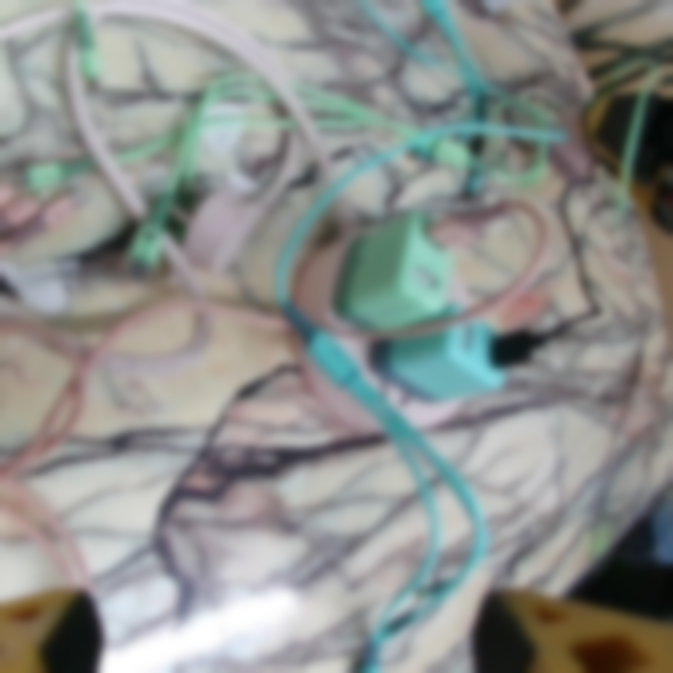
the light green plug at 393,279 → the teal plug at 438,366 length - 4 centimeters.
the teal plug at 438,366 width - 5 centimeters.
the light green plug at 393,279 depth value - 22 centimeters.
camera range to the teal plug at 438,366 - 23 centimeters.
